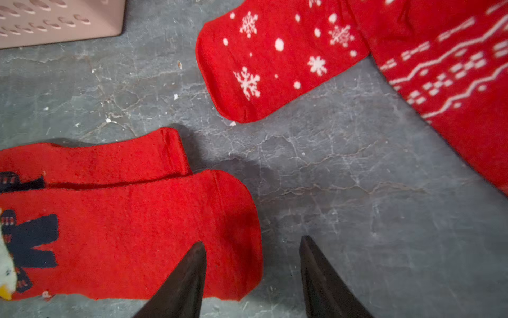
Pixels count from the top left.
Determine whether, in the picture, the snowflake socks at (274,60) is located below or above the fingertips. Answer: Above
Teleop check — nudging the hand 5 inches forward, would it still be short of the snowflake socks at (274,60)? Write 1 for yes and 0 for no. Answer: 0
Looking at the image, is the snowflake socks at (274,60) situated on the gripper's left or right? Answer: Right!
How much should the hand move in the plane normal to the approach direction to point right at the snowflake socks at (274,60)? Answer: Right by 0.7 inches, then up by 3.4 inches
